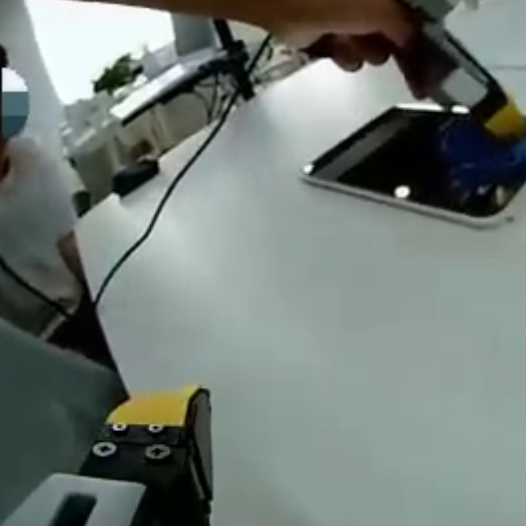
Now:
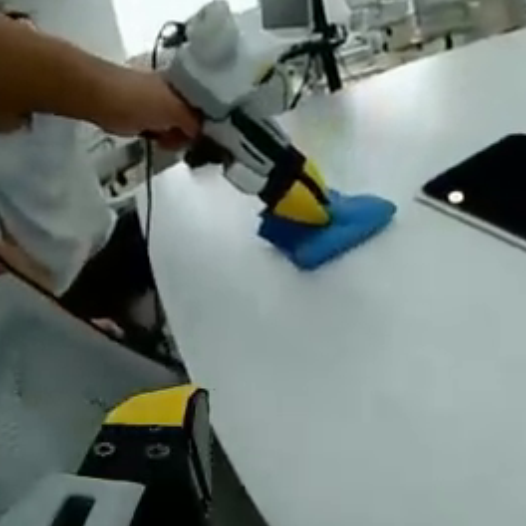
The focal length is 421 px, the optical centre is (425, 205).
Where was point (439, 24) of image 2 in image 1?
hidden
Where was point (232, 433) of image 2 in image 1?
hidden
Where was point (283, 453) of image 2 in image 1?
hidden
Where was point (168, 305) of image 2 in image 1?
[98, 313]
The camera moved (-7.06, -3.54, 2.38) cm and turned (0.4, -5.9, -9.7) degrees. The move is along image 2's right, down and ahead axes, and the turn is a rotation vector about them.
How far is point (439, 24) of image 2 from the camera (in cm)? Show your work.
In image 1: hidden, so can't triangulate
Depth ≈ 388.6 cm
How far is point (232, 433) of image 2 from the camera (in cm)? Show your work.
In image 1: hidden, so can't triangulate
Depth ≈ 20.9 cm
